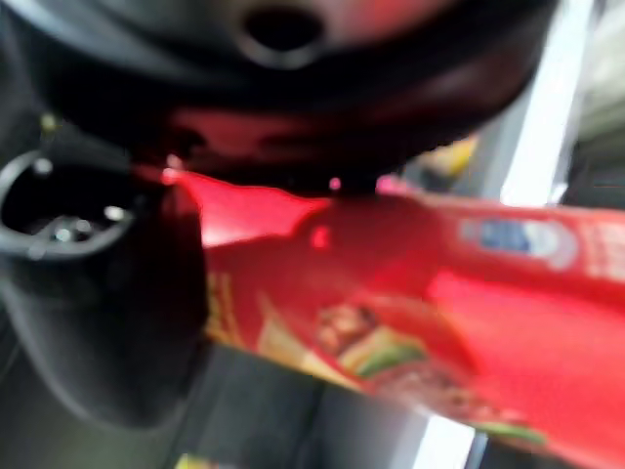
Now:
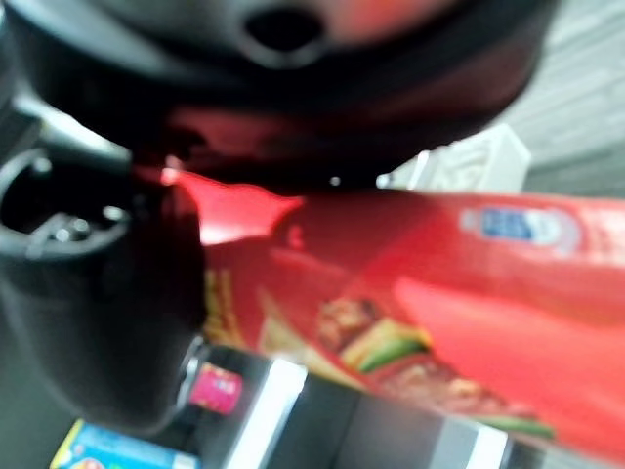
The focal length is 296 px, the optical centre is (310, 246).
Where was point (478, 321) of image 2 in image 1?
moved
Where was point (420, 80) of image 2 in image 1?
on the gripper
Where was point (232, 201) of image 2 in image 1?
moved
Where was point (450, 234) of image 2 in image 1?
moved
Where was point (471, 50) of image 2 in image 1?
on the gripper
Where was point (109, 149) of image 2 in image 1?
moved
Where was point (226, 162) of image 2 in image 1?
on the gripper
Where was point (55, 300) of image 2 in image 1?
on the gripper
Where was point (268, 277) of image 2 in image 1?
moved
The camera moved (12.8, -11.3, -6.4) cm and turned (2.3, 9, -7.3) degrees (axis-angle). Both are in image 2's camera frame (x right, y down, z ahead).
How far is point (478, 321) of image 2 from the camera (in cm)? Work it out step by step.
Match in image 1: it moved, so can't triangulate
Depth ≈ 6.7 cm
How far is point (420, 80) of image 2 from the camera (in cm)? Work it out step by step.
Match in image 1: it moves with the camera, so can't triangulate
Depth ≈ 4.6 cm
